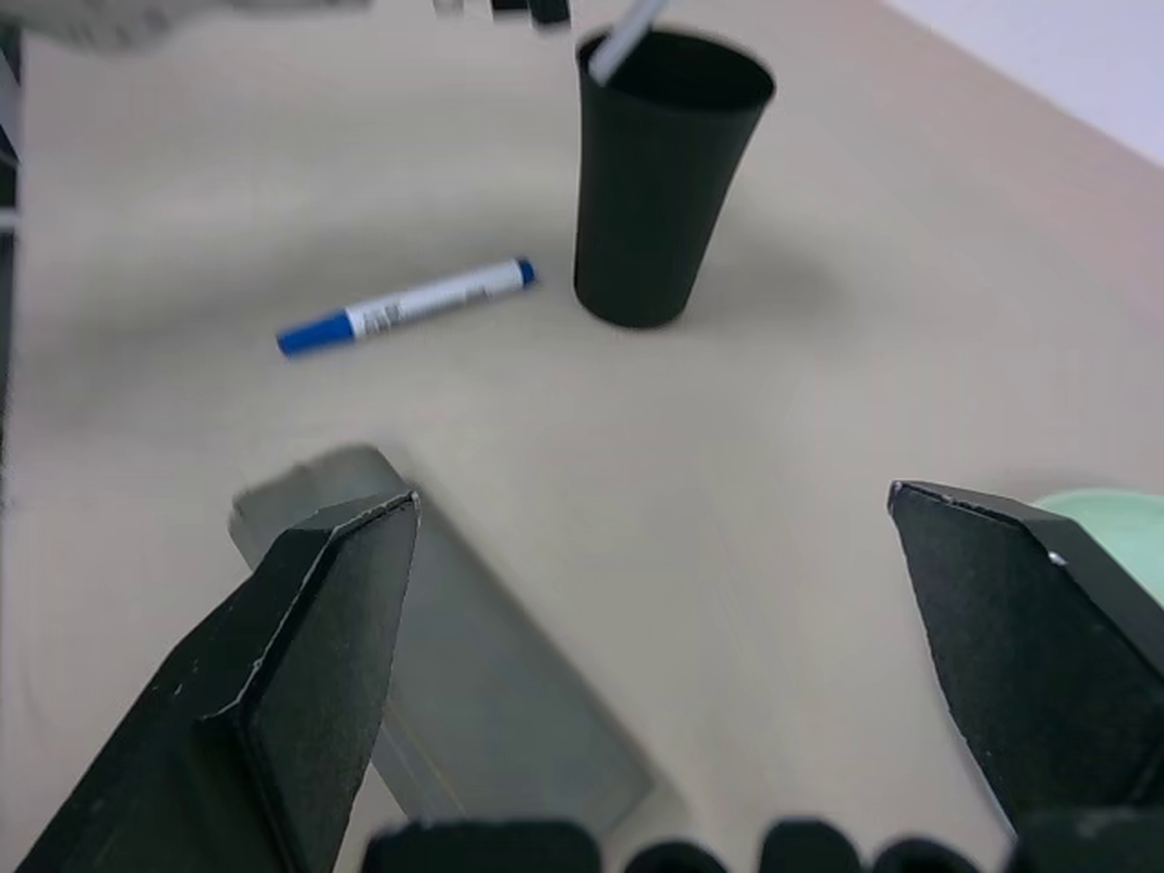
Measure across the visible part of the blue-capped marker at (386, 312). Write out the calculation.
True span: about 12.6 cm
Opposite edges: (279, 346), (531, 268)
Span in the image = sqrt((531 - 279)^2 + (346 - 268)^2) = 264 px
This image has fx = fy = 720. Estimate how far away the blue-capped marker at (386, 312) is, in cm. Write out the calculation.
Depth = focal length * true span / span in the image = 720 * 12.6 / 264 = 34.4 cm
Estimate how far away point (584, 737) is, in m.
0.213
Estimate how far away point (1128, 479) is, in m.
0.324
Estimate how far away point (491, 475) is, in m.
0.286
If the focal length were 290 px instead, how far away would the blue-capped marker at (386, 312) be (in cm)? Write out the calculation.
Depth = focal length * true span / span in the image = 290 * 12.6 / 264 = 13.8 cm
